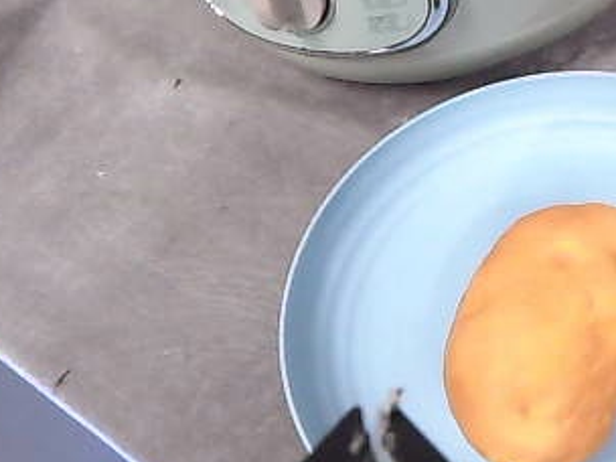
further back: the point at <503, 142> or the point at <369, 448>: point at <503, 142>
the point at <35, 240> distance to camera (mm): 446
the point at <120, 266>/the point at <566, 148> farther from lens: point at <120, 266>
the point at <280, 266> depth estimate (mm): 391
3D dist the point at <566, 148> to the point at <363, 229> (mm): 88
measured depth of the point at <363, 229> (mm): 369
